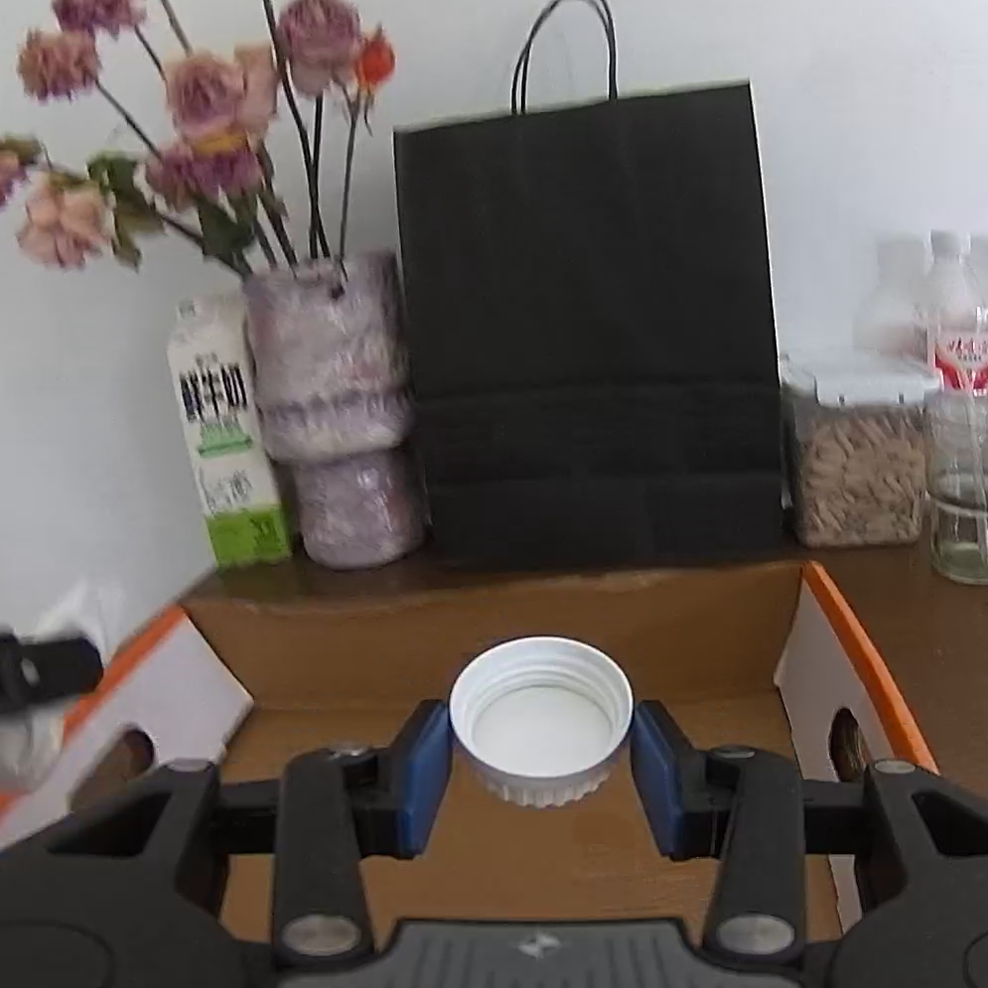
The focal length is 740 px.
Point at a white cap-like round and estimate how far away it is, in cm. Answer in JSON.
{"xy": [542, 711], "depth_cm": 15.1}
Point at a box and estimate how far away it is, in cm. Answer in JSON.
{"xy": [211, 365], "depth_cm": 55.7}
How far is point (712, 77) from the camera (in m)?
0.487
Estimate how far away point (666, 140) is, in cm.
42.4
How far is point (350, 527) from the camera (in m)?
0.576
